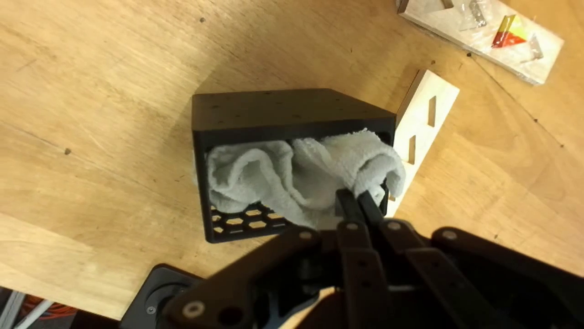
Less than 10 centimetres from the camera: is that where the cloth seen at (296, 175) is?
no
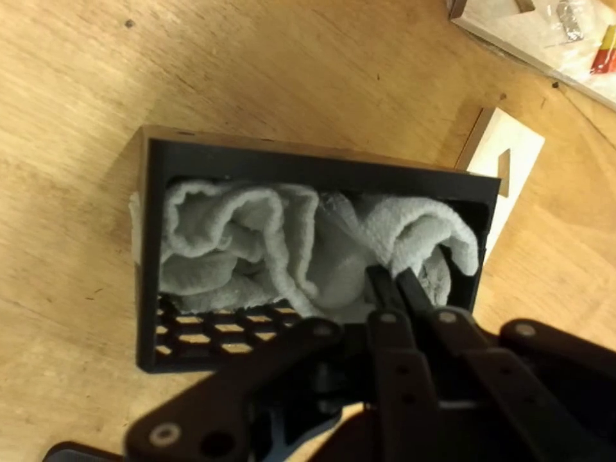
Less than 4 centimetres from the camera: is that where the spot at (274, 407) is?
no
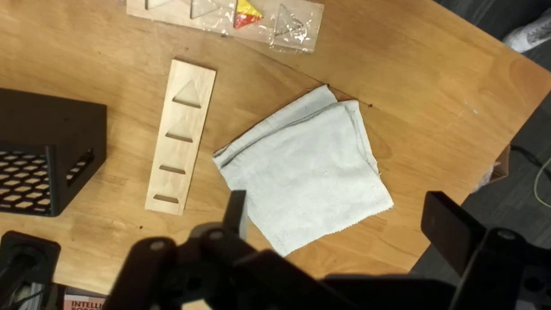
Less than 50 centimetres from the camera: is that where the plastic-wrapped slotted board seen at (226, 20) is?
yes
